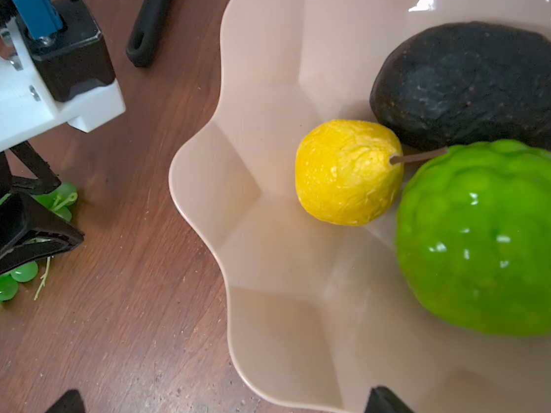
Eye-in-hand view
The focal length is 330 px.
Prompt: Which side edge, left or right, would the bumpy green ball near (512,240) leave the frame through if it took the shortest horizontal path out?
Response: right

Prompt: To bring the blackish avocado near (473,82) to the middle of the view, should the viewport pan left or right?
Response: right

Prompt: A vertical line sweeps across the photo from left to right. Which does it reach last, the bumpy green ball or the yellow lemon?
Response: the bumpy green ball

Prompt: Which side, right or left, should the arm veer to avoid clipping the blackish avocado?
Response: left

